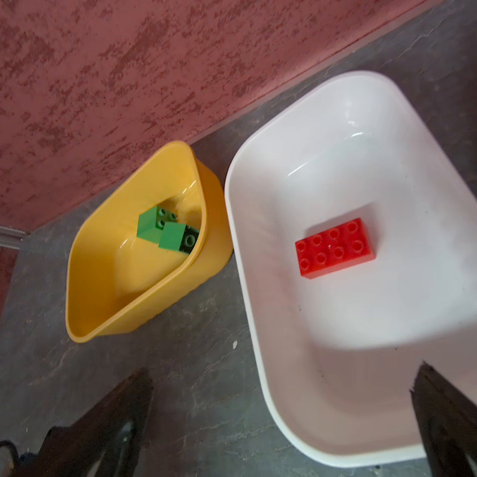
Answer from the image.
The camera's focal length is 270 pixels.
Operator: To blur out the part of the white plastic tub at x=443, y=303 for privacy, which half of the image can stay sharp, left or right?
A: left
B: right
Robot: A
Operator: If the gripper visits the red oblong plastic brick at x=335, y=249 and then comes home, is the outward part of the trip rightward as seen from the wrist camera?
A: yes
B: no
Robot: A
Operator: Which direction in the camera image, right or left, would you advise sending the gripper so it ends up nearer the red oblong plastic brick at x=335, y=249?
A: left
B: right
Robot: B
